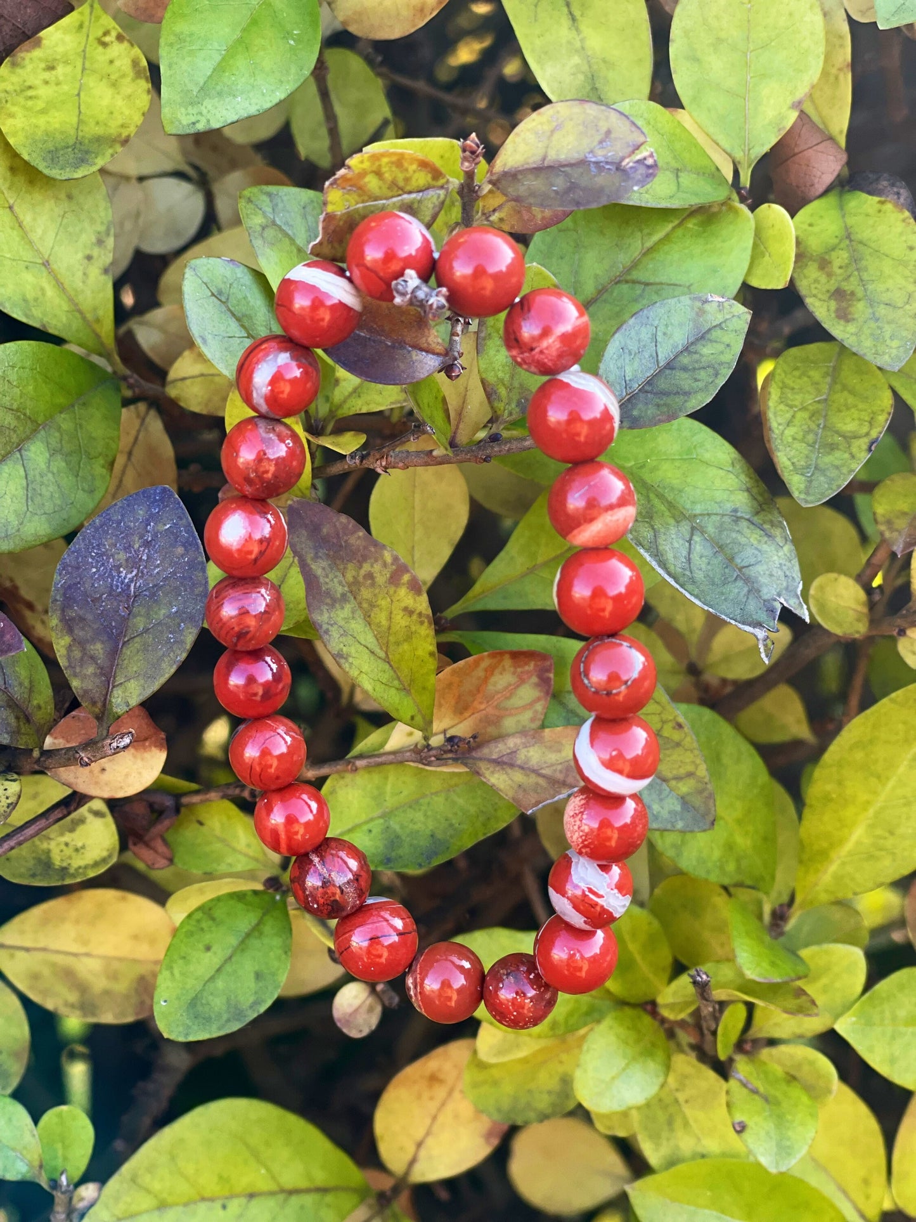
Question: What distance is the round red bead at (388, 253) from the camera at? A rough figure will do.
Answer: Roughly 5 inches.

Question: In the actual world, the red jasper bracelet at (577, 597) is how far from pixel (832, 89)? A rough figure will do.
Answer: About 3 inches.

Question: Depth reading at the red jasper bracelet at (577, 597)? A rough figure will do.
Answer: Estimated at 6 inches.

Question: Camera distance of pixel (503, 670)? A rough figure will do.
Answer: It's 6 inches away.

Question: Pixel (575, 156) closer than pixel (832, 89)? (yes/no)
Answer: Yes.

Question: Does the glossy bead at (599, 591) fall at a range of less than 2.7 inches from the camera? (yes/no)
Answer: No.

